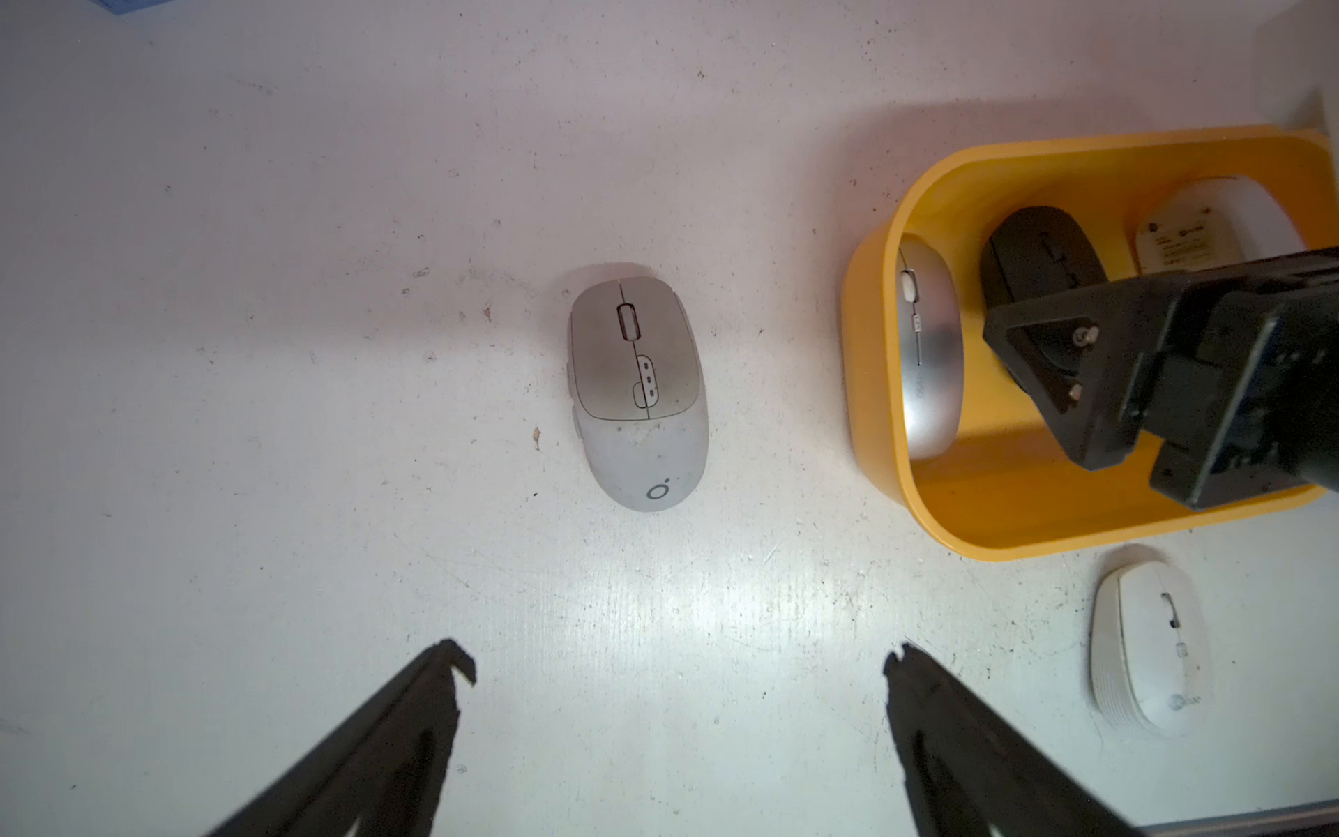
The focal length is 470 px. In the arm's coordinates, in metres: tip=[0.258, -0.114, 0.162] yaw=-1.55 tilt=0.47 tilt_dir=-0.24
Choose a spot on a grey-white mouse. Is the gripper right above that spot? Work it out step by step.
Grey-white mouse: pixel (634, 370)
Where the gripper would land: (633, 513)
Gap right in the picture ≈ 0.000 m
Gap up in the picture ≈ 0.066 m
Picture right, in the arm's axes = (cos(yaw), sin(yaw)) = (cos(-1.55), sin(-1.55)) = (0.021, -1.000)
Picture up, in the arm's axes = (-sin(yaw), cos(yaw)) = (1.000, 0.021)
Move = gap right * picture right + gap up * picture up = 0.000 * (0.021, -1.000) + 0.066 * (1.000, 0.021) = (0.066, 0.001) m
Goal = tip + move = (0.258, -0.114) + (0.066, 0.001) = (0.324, -0.113) m
Length of the move = sqrt(0.066^2 + 0.001^2) = 0.066 m
Lined up (within 0.02 m)? 0.066 >= 0.02, so no
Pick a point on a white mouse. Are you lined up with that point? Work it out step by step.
White mouse: pixel (1151, 637)
Where the gripper would land: (633, 513)
Gap right in the picture ≈ 0.296 m
Gap up in the picture ≈ -0.074 m
Picture right, in the arm's axes = (cos(yaw), sin(yaw)) = (cos(-1.55), sin(-1.55)) = (0.021, -1.000)
Picture up, in the arm's axes = (-sin(yaw), cos(yaw)) = (1.000, 0.021)
Move = gap right * picture right + gap up * picture up = 0.296 * (0.021, -1.000) + (-0.074) * (1.000, 0.021) = (-0.068, -0.298) m
Goal = tip + move = (0.258, -0.114) + (-0.068, -0.298) = (0.190, -0.412) m
Length of the move = sqrt((-0.068)^2 + (-0.298)^2) = 0.306 m
Lined up (within 0.02 m)? 0.306 >= 0.02, so no
